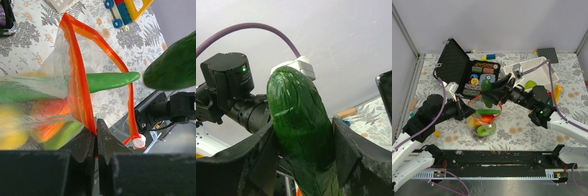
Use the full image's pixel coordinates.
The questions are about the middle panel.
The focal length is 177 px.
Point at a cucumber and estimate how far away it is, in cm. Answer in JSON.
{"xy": [300, 122], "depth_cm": 10.1}
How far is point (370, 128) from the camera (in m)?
0.611
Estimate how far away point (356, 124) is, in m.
0.651
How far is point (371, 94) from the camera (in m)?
0.786
